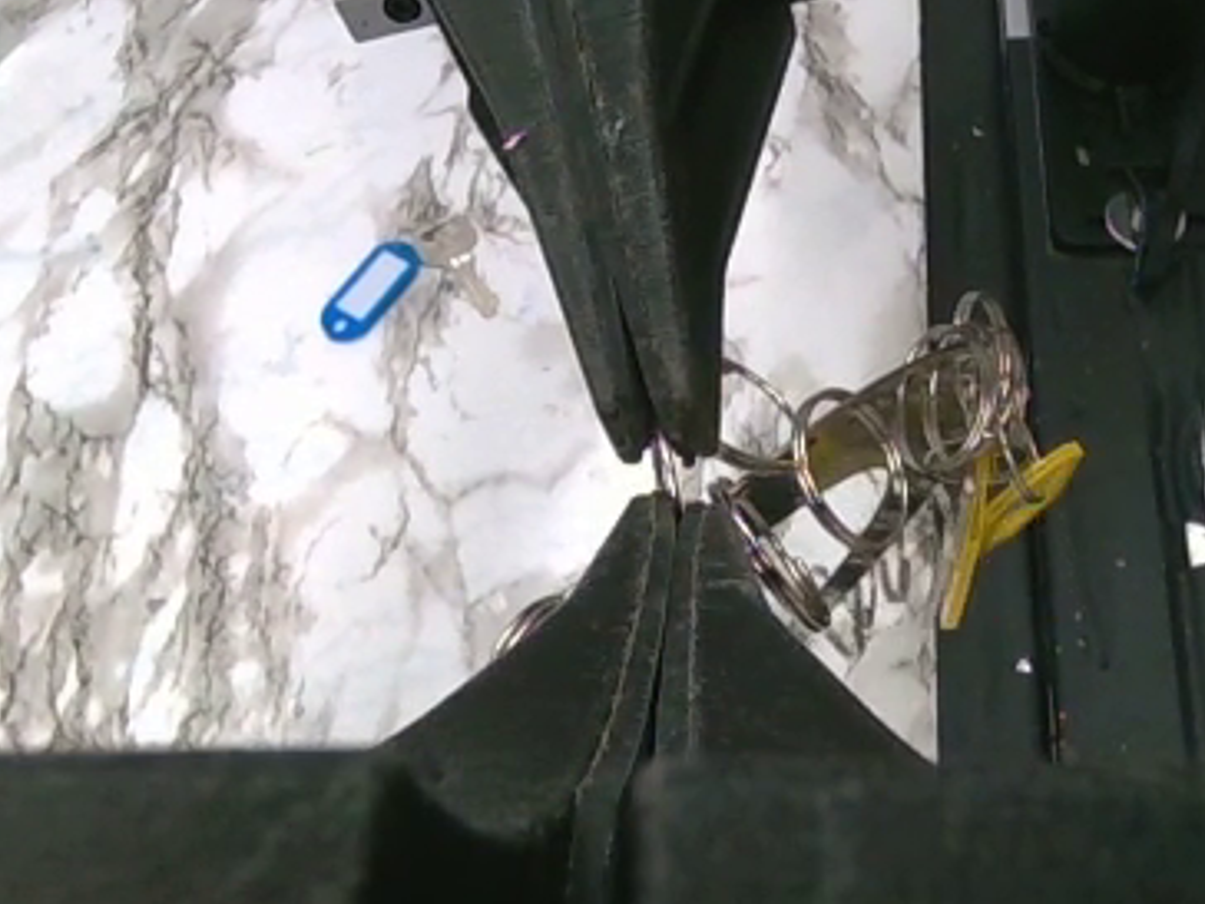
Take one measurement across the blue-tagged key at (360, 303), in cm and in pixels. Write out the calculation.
Actual size ≈ 4.9 cm
Edges: (331, 338), (411, 245)
Size in pixels = sqrt((411 - 331)^2 + (338 - 245)^2) = 123 px
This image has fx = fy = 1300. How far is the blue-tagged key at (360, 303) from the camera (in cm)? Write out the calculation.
Distance from the camera = focal length * actual size / size in pixels = 1300 * 4.9 / 123 = 51.8 cm
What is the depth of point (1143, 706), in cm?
41.9
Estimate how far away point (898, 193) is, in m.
0.522
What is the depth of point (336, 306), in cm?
51.2
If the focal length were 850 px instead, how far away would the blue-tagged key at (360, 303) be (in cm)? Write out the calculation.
Distance from the camera = focal length * actual size / size in pixels = 850 * 4.9 / 123 = 33.9 cm
